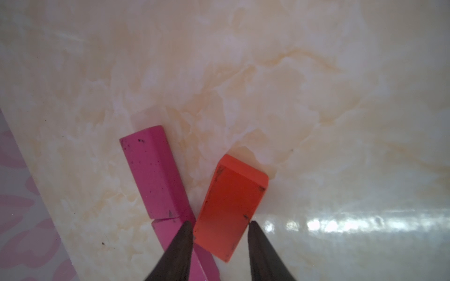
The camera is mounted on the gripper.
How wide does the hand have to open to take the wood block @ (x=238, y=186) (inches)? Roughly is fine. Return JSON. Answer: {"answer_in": 1}
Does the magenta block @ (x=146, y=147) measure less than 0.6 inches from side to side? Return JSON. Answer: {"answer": false}
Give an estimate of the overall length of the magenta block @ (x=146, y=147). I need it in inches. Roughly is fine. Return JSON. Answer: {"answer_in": 2}
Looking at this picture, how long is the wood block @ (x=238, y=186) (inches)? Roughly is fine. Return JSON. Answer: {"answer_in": 2}
